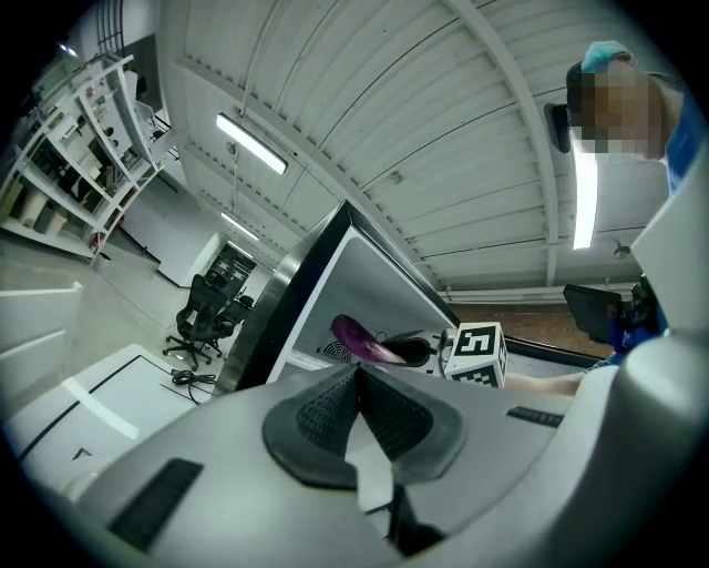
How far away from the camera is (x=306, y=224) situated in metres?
3.323

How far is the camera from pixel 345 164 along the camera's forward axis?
1.788 metres

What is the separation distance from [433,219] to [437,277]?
4.680ft

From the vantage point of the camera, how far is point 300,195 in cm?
257.2

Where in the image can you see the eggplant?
(360, 337)

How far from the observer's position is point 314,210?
280.7 cm

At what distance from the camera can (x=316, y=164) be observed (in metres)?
1.708

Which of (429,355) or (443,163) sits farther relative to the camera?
(443,163)

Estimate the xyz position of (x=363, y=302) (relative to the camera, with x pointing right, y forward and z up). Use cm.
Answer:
(1.9, 37.7, -4.5)

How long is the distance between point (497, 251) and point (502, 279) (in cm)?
70.7

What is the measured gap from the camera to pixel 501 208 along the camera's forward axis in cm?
138.3

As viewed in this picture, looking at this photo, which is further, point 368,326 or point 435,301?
point 368,326

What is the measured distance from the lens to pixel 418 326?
0.389 metres

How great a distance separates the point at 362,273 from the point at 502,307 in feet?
9.954

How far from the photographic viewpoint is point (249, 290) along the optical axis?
3779 millimetres

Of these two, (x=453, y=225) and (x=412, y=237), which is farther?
(x=412, y=237)

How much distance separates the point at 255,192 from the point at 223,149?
106.0 cm

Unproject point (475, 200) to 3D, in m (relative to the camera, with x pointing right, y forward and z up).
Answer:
(1.304, 1.480, 0.896)
